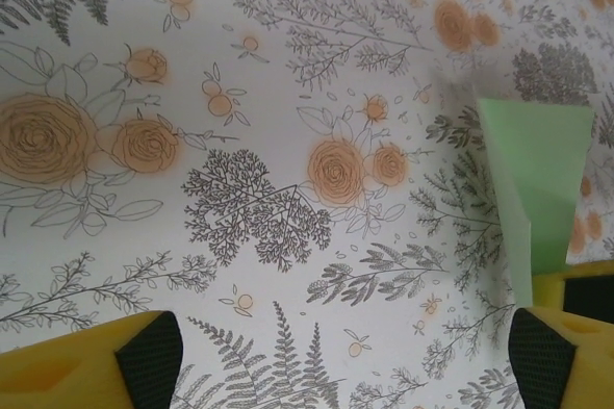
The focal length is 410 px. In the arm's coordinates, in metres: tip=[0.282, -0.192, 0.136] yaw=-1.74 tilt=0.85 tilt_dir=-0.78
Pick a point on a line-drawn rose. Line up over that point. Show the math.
Line-drawn rose: pixel (47, 132)
Spot straight below the gripper: (204, 299)
Error right in the image ≈ -0.070 m
Error up in the image ≈ 0.072 m
Image right, in the arm's axes = (cos(yaw), sin(yaw)) = (cos(-1.74), sin(-1.74)) = (-0.168, -0.986)
Image up, in the arm's axes = (-sin(yaw), cos(yaw)) = (0.986, -0.168)
Move = error right * image right + error up * image up = -0.070 * (-0.168, -0.986) + 0.072 * (0.986, -0.168) = (0.083, 0.057) m
New position = tip + move = (0.282, -0.192) + (0.083, 0.057) = (0.365, -0.135) m
Distance to move = sqrt(0.083^2 + 0.057^2) = 0.101 m
Lined up to begin with (within 0.02 m)? 0.101 >= 0.02, so no
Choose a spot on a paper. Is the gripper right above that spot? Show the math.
Paper: pixel (537, 143)
Spot straight below the gripper: (204, 299)
Error right in the image ≈ 0.195 m
Error up in the image ≈ 0.091 m
Image right, in the arm's axes = (cos(yaw), sin(yaw)) = (cos(-1.74), sin(-1.74)) = (-0.168, -0.986)
Image up, in the arm's axes = (-sin(yaw), cos(yaw)) = (0.986, -0.168)
Move = error right * image right + error up * image up = 0.195 * (-0.168, -0.986) + 0.091 * (0.986, -0.168) = (0.057, -0.208) m
New position = tip + move = (0.282, -0.192) + (0.057, -0.208) = (0.339, -0.400) m
Distance to move = sqrt(0.057^2 + (-0.208)^2) = 0.216 m
Lined up (within 0.02 m)? 0.216 >= 0.02, so no
